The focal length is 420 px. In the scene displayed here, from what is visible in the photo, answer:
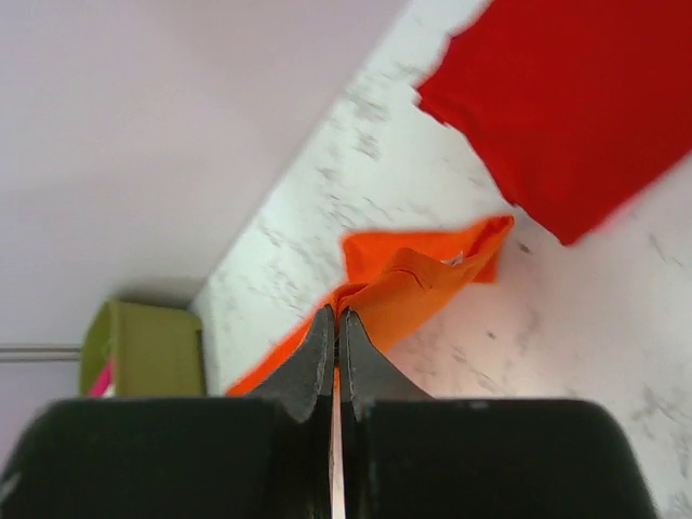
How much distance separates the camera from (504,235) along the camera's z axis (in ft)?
1.174

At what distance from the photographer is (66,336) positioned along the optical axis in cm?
86.8

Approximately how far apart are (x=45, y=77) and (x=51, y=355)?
653 millimetres

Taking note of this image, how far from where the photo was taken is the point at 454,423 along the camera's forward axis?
0.108ft

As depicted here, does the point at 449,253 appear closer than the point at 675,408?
No

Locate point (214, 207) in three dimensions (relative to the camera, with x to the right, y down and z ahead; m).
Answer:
(-0.212, -0.088, 0.693)

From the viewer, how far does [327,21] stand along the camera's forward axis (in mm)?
498

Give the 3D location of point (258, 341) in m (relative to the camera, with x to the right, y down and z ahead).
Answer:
(-0.134, 0.127, 0.665)

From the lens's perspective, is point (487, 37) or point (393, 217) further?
point (393, 217)

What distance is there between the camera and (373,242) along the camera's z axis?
18.89 inches

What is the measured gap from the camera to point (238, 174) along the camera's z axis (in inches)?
25.65

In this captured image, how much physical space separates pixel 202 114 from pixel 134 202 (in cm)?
18.8

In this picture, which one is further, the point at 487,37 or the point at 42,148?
the point at 42,148

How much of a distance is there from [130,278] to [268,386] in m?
0.790

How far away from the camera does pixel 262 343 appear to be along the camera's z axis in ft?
2.162

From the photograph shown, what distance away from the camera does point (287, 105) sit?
57.6 cm

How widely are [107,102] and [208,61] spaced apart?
129 mm
